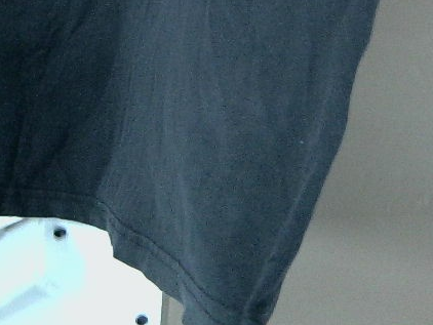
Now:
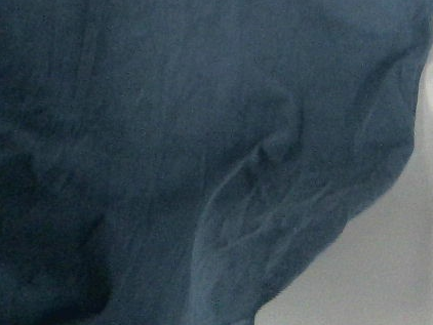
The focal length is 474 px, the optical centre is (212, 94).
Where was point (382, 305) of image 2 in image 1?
out of view
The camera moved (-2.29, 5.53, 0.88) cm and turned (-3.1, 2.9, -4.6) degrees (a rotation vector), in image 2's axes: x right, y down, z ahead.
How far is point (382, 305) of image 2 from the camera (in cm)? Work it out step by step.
Match in image 1: out of view, so can't triangulate
Depth ≈ 33.8 cm
